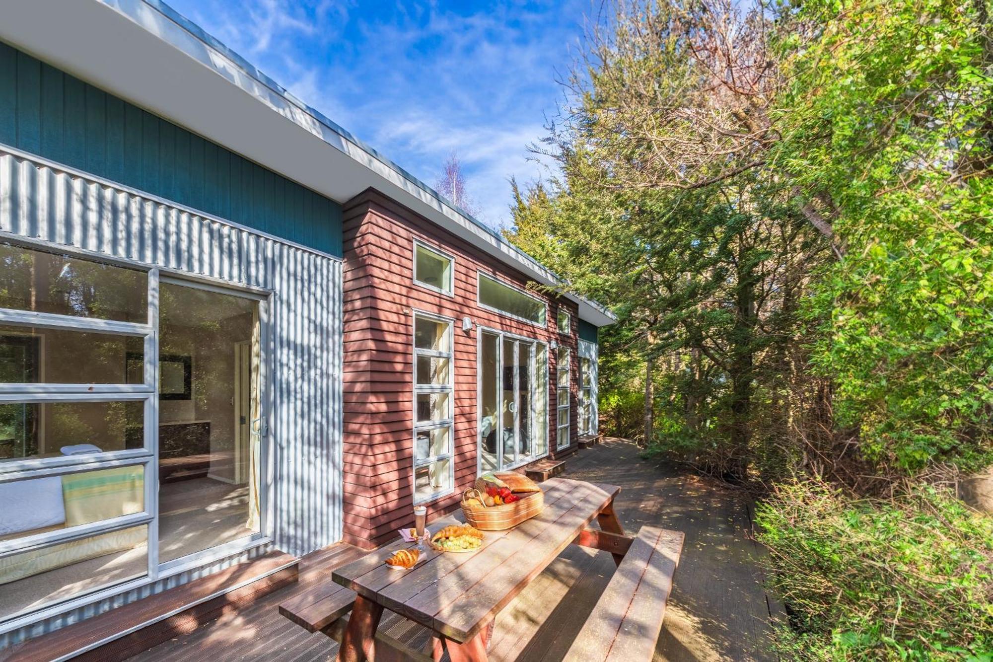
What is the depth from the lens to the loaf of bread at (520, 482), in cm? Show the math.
Edge pixels: (494, 474), (540, 490)
Actual span parallel to the image plane: about 31.7 cm
Span in the image = sqrt((540 - 494)^2 + (490 - 474)^2) = 49 px
Focal length: about 420 px
Depth = focal length * actual span / span in the image = 420 * 31.7 / 49 = 271.7 cm
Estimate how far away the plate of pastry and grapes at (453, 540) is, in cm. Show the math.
Edge pixels: (430, 540), (484, 536)
Actual span parallel to the image plane: about 27.7 cm
Span in the image = sqrt((484 - 430)^2 + (540 - 536)^2) = 54 px
Depth = focal length * actual span / span in the image = 420 * 27.7 / 54 = 215.4 cm
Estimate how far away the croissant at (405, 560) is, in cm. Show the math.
Edge pixels: (385, 561), (421, 557)
Actual span parallel to the image plane: about 16.9 cm
Span in the image = sqrt((421 - 385)^2 + (561 - 557)^2) = 36 px
Depth = focal length * actual span / span in the image = 420 * 16.9 / 36 = 197.2 cm
